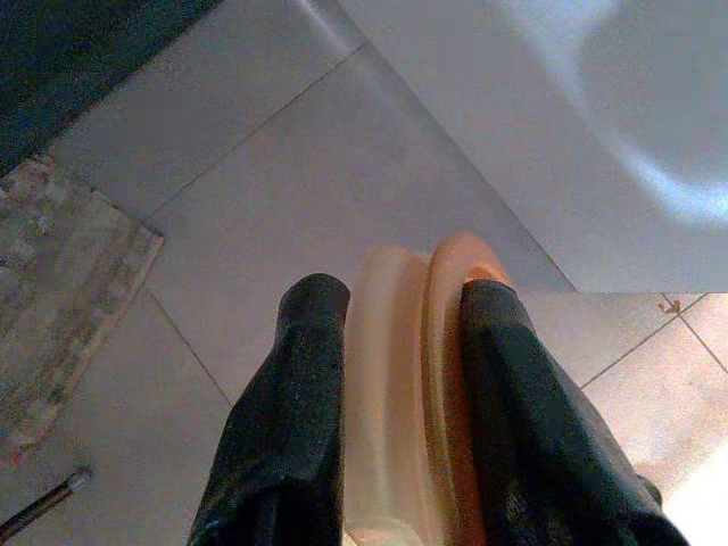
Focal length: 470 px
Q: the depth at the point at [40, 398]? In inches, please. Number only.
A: 28.2
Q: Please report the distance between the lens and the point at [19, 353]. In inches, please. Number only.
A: 28.3
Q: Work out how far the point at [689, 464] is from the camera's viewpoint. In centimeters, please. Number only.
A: 63.0
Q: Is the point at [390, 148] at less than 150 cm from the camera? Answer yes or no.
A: yes
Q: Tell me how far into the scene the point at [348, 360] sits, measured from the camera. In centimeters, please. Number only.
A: 8.0
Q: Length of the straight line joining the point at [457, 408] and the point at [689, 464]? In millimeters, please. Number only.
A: 743
